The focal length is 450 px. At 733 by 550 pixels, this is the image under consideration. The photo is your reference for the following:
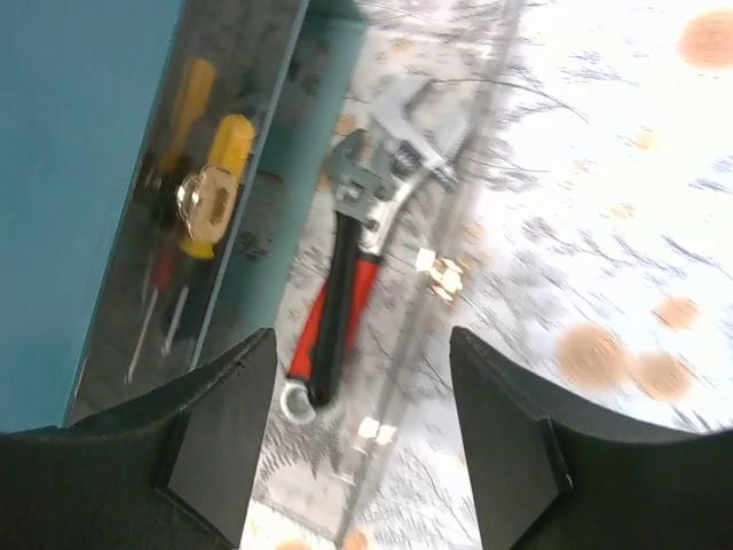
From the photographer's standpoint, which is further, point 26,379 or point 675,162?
point 675,162

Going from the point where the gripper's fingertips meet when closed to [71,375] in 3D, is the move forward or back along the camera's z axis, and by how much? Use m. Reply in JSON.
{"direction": "forward", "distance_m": 0.050}

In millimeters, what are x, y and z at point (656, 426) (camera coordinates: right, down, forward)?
(47, 24, 73)

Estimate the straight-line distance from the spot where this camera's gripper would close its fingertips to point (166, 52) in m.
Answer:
0.150

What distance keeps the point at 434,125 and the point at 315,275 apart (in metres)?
0.138

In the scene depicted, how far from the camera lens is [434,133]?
315 millimetres

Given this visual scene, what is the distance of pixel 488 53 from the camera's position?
0.305 metres

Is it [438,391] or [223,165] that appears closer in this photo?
[223,165]

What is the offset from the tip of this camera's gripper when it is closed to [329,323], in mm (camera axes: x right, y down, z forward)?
(-24, 10, 150)

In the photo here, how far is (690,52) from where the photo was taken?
0.267m

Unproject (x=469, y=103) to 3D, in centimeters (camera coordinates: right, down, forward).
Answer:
(7.0, -12.1, 30.8)

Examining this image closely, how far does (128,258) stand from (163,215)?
2.7 cm

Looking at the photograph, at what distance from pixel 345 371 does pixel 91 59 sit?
0.778ft

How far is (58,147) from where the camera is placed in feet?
0.687

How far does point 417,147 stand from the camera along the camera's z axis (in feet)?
0.992

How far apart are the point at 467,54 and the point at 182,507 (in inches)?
12.64

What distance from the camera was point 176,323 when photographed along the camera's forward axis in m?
0.262

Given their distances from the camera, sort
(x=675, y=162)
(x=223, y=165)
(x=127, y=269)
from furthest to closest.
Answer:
1. (x=675, y=162)
2. (x=223, y=165)
3. (x=127, y=269)

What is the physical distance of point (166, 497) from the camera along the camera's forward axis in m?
0.068

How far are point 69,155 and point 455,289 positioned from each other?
0.758 feet

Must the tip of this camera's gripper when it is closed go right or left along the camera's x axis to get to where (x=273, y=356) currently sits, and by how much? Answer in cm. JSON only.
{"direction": "left", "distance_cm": 2.8}

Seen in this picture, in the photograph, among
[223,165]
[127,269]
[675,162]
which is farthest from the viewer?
[675,162]

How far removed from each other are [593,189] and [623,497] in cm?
26.6

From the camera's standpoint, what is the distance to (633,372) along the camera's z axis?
0.885 feet

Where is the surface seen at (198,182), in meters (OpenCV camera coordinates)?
(-0.081, -0.047, 0.216)

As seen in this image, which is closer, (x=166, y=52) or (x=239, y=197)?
(x=166, y=52)

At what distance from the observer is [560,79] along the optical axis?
290 millimetres
